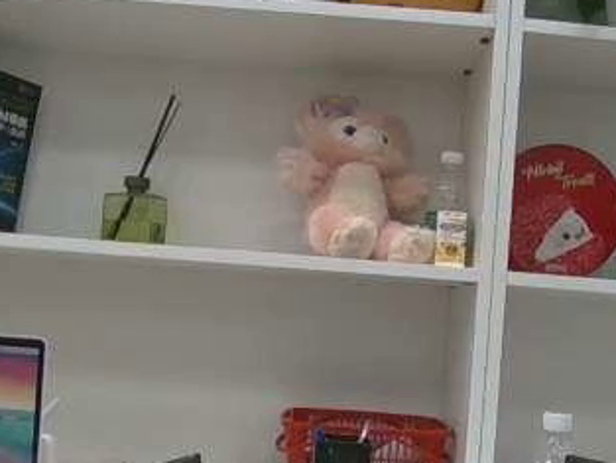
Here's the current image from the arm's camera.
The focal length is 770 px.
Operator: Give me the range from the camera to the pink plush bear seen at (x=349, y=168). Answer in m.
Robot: 1.114 meters.
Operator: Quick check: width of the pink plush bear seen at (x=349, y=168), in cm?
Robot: 21.1 centimeters.
